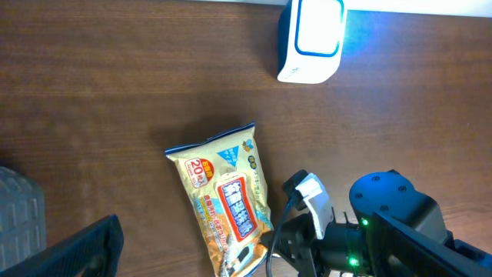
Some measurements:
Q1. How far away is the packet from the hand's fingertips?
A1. 26.3cm.

